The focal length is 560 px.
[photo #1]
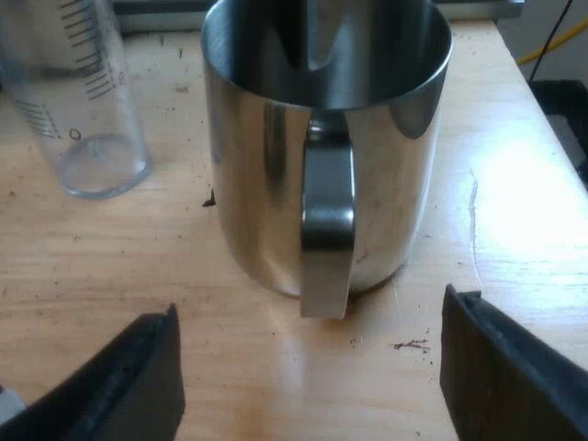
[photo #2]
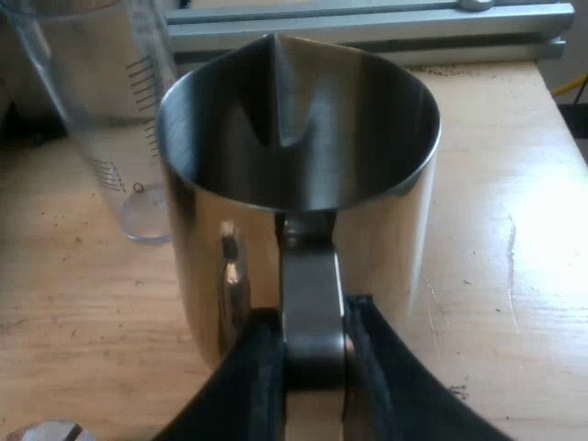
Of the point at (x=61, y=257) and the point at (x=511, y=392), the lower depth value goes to the point at (x=511, y=392).
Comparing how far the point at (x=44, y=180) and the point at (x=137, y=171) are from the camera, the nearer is the point at (x=137, y=171).
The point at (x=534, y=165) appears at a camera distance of 286 mm.
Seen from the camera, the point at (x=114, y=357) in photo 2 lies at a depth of 226 mm.
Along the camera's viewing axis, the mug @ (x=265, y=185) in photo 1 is 171 mm out.
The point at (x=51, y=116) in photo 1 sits 207 mm from the camera.
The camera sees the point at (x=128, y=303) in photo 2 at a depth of 242 mm.
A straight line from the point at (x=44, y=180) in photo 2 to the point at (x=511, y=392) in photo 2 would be 245 mm long.
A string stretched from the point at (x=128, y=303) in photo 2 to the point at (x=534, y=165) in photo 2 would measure 207 mm.
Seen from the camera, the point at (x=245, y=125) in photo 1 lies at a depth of 158 mm.
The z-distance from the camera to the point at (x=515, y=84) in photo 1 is 299 mm.
